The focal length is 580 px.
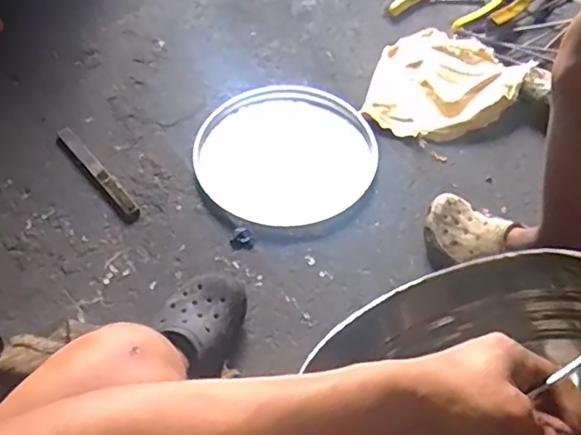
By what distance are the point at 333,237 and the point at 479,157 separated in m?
0.31

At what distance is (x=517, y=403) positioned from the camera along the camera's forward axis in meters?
0.33

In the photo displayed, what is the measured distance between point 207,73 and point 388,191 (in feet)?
1.48

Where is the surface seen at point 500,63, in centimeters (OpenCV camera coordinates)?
(39.2, -28.7, 108.5)

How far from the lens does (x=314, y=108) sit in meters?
1.04

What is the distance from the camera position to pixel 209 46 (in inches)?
46.72

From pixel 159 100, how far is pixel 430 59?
0.52m

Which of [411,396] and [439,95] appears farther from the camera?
[439,95]

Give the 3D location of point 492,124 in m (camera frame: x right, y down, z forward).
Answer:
(0.358, -0.165, 1.031)

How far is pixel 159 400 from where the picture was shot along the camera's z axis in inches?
10.90

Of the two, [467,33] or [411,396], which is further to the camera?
[467,33]

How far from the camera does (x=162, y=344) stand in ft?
1.20

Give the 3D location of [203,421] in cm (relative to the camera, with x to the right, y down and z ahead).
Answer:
(-4.1, 9.7, 27.6)

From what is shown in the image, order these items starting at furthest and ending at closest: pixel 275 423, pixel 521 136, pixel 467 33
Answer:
pixel 467 33 > pixel 521 136 > pixel 275 423

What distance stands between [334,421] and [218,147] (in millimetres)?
741

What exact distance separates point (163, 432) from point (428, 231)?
0.69 meters

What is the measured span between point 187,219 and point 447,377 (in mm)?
661

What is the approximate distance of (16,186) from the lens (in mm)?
944

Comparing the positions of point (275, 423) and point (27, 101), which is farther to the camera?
point (27, 101)

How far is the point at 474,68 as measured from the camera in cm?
109.3

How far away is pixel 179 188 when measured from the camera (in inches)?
38.32

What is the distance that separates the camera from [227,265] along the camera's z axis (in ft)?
2.93

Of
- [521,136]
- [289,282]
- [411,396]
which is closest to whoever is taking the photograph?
[411,396]
